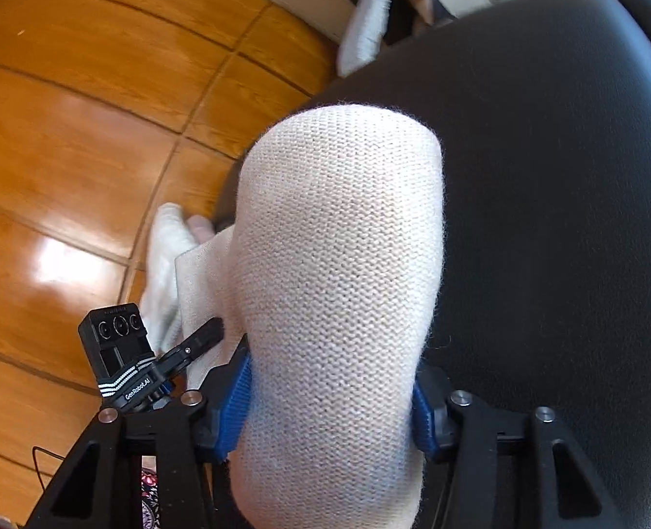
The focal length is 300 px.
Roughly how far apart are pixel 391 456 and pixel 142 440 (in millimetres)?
75

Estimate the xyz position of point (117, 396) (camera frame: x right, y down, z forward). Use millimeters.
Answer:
(-186, 119, 200)

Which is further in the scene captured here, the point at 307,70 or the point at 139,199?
the point at 307,70

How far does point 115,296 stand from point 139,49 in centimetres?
77.5

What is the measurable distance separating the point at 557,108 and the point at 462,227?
11.1 centimetres

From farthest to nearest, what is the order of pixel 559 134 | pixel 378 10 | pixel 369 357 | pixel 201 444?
pixel 378 10
pixel 559 134
pixel 369 357
pixel 201 444

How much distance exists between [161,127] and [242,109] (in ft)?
0.908

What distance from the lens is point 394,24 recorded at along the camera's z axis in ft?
1.981

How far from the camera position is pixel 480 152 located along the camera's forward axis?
175 millimetres

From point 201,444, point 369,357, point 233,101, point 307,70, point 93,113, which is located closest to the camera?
point 201,444

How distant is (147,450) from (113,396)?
0.690 feet

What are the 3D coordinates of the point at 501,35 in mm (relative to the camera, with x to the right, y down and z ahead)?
(160, -206, 173)

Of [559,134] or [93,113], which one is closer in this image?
[559,134]

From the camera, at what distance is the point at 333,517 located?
0.073 m

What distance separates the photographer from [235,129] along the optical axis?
2.808 feet

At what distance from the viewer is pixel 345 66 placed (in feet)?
1.454

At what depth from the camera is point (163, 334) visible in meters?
0.476

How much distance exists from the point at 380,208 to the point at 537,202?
113 mm

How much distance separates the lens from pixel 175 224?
1.714ft

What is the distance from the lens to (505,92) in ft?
0.545

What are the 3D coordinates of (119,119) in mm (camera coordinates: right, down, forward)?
(-590, -415, 630)

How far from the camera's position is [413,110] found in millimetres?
244

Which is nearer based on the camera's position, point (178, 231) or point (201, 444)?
point (201, 444)
